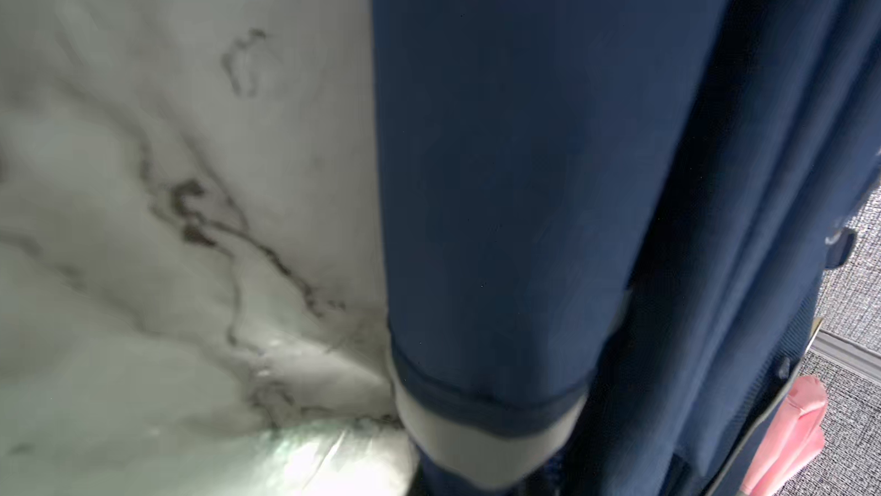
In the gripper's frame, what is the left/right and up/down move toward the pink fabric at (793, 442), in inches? 11.8 to the right, then 9.1 down
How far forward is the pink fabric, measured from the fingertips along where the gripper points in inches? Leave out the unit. 6.0
